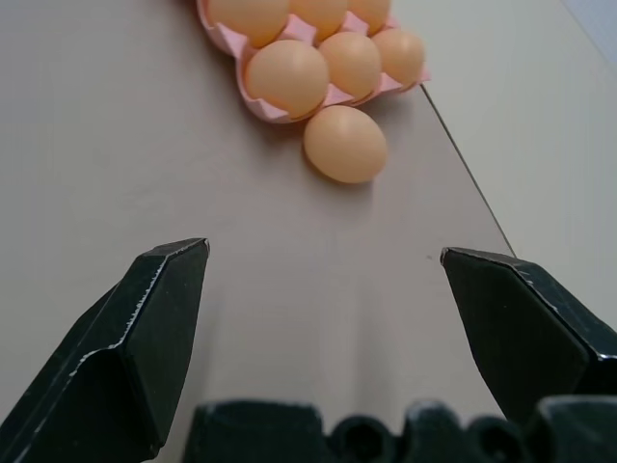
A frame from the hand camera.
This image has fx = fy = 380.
How far from the camera would you say the point at [357, 282] is in mm? Reply in plain English.
Answer: 192 millimeters or so.
Depth check: is the point at [180, 212] in front of the point at [471, 160] from the camera's point of view? Answer yes or no.
Answer: yes
In this photo, does the point at [281, 21] lie less than 100 millimeters from the point the shot was taken from? Answer yes or no.
Answer: no
Does the point at [433, 156] appear deeper in the image than the point at [282, 48]? Answer yes or no.
Answer: yes
Depth of the point at [368, 331] from the viewer in mm? Reply in plain English.
Answer: Close to 183 millimeters.
